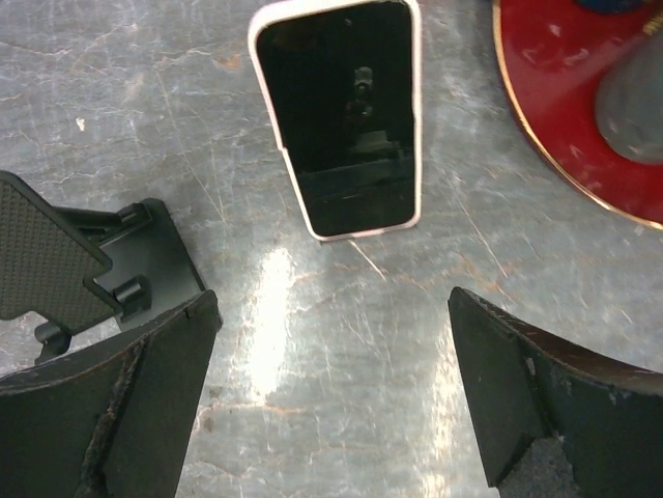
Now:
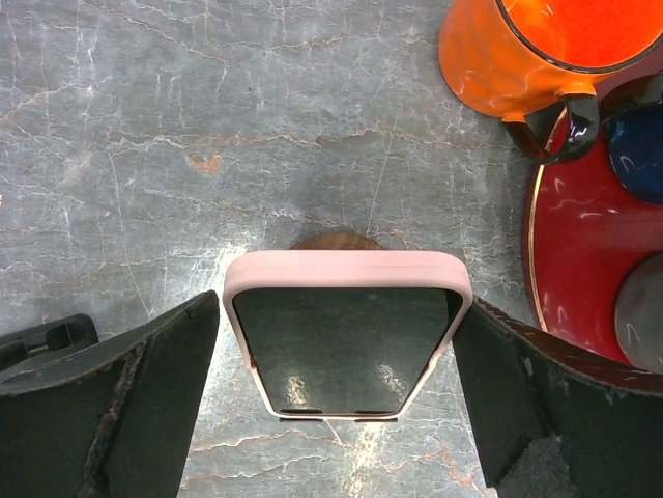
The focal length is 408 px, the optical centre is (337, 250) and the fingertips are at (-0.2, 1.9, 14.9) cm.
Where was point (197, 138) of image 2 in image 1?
[219, 45]
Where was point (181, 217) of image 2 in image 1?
[218, 108]
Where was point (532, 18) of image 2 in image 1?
out of view
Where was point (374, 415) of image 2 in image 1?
[396, 226]
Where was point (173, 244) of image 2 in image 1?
[215, 130]
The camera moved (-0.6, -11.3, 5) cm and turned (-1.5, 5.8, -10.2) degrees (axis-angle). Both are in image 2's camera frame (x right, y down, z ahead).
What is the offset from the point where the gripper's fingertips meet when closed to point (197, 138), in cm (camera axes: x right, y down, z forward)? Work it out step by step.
Same point in image 1: (219, 45)
Lens distortion: small
Corrected for the turn = (219, 45) rotated by (1.5, -5.8, 10.2) degrees = (212, 3)
Disparity in y = 3 - 138 = -135 px
Pixels from centre = 3 - 250 = -247 px
Depth = (focal length · move down - pixels from centre · move ahead) / disparity = (408 · (-11.3) - (-247) · 5) / (-135) = (-4610.4 - (-1235)) / (-135) = -3375.4 / (-135) = 25.0 cm
Right of the camera = (x - centre x) · depth / focal length = (197 - 337) · 25.0 / 408 = -8.6 cm
Down from the camera = (y - centre y) · depth / focal length = (138 - 250) · 25.0 / 408 = -6.9 cm
From the fingertips = (right, down, depth) - fingertips = (-8.6, -6.9, 25.0) - (-0.2, 1.9, 14.9) = (-8.4, -8.8, 10.1) cm
Between the fingers? no
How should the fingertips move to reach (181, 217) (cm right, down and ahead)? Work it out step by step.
Same point in image 1: (218, 108)
Lens distortion: small
Corrected for the turn = (218, 108) rotated by (1.5, -5.8, 10.2) degrees = (200, 68)
Disparity in y = 68 - 217 = -149 px
Pixels from centre = 68 - 250 = -182 px
Depth = (focal length · move down - pixels from centre · move ahead) / disparity = (408 · (-11.3) - (-182) · 5) / (-149) = (-4610.4 - (-910)) / (-149) = -3700.4 / (-149) = 24.8 cm
Right of the camera = (x - centre x) · depth / focal length = (181 - 337) · 24.8 / 408 = -9.5 cm
Down from the camera = (y - centre y) · depth / focal length = (217 - 250) · 24.8 / 408 = -2.0 cm
From the fingertips = (right, down, depth) - fingertips = (-9.5, -2.0, 24.8) - (-0.2, 1.9, 14.9) = (-9.3, -3.9, 9.9) cm
Between the fingers? no
